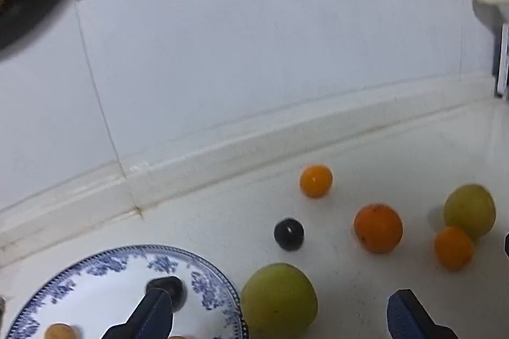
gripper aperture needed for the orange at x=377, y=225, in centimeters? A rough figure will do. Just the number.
4

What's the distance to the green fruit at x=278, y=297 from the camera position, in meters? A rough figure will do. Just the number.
0.19

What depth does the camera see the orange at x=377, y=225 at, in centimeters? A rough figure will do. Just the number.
25

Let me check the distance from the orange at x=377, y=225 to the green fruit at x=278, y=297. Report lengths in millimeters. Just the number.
103

